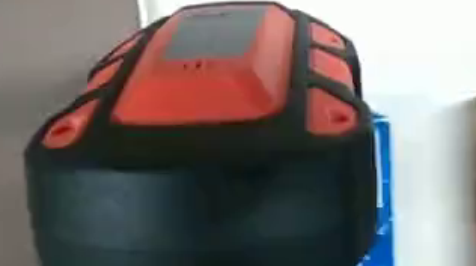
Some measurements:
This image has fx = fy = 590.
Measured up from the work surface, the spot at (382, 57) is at 0.0 inches.
